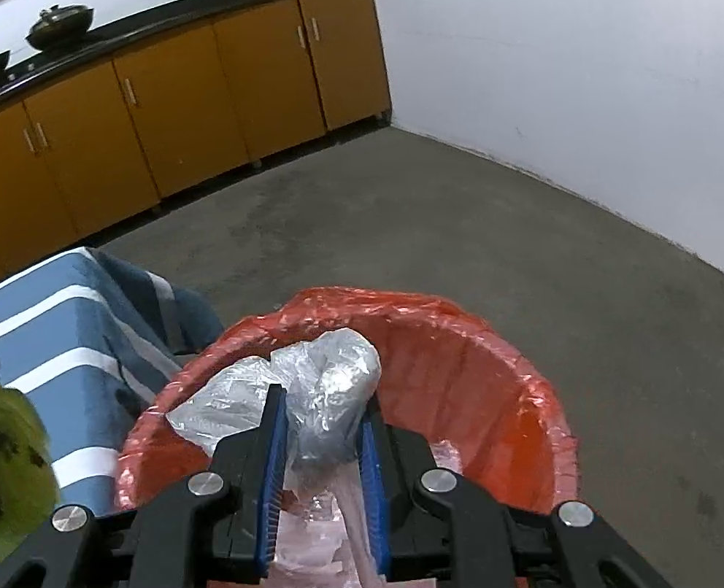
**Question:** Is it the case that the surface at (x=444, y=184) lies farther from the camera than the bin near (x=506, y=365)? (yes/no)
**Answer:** Yes.

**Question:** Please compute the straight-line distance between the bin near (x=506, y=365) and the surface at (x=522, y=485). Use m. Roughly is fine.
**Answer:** I'd say 0.08 m.

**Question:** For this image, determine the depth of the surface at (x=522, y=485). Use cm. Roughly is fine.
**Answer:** Roughly 24 cm from the viewpoint.

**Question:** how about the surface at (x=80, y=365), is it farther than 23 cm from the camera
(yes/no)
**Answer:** Yes.

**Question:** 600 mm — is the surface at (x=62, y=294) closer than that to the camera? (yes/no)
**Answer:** Yes.

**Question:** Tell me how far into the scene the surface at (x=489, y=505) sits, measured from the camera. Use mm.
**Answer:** Looks like 71 mm.

